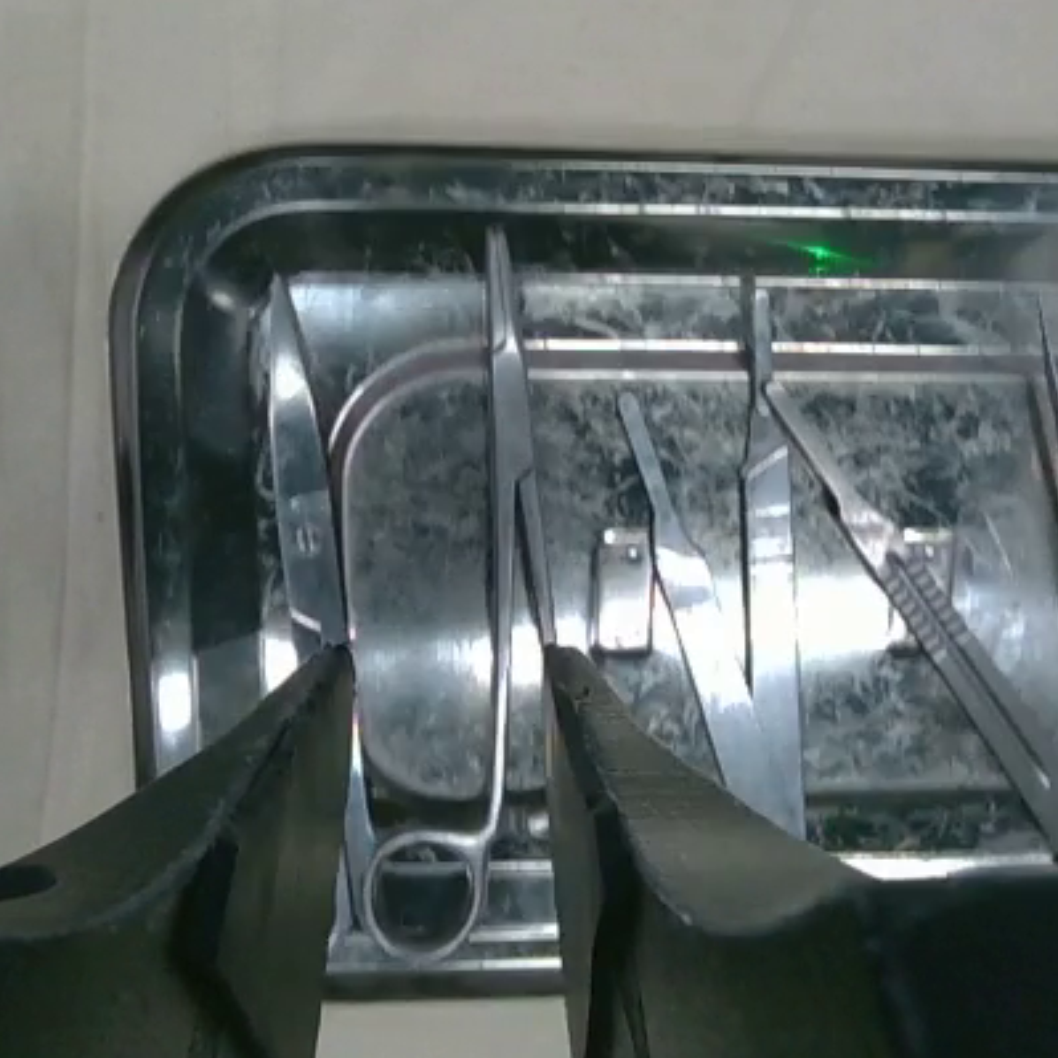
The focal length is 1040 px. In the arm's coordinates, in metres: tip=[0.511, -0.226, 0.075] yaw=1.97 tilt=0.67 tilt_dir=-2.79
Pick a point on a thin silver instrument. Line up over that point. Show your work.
Thin silver instrument: pixel (518, 518)
Where the gripper would land: (450, 572)
Gap right in the picture ≈ 0.013 m
Gap up in the picture ≈ 0.010 m
Picture right, in the arm's axes = (cos(yaw), sin(yaw)) = (cos(1.97), sin(1.97)) = (-0.389, 0.921)
Picture up, in the arm's axes = (-sin(yaw), cos(yaw)) = (-0.921, -0.389)
Move = gap right × picture right + gap up × picture up = 0.013 × (-0.389, 0.921) + 0.010 × (-0.921, -0.389) = (-0.014, 0.008) m
Target = tip + move = (0.511, -0.226) + (-0.014, 0.008) = (0.497, -0.218) m
Distance to move = √((-0.014)² + 0.008²) = 0.016 m
Lined up to begin with (within 0.02 m)? 0.016 < 0.02, so yes
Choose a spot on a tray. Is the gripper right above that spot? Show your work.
Tray: pixel (905, 279)
Where the gripper would land: (450, 572)
Gap right in the picture ≈ 0.084 m
Gap up in the picture ≈ 0.056 m
Picture right, in the arm's axes = (cos(yaw), sin(yaw)) = (cos(1.97), sin(1.97)) = (-0.389, 0.921)
Picture up, in the arm's axes = (-sin(yaw), cos(yaw)) = (-0.921, -0.389)
Move = gap right × picture right + gap up × picture up = 0.084 × (-0.389, 0.921) + 0.056 × (-0.921, -0.389) = (-0.084, 0.056) m
Target = tip + move = (0.511, -0.226) + (-0.084, 0.056) = (0.427, -0.170) m
Distance to move = √((-0.084)² + 0.056²) = 0.101 m
Lined up (within 0.02 m)? 0.101 ≥ 0.02, so no
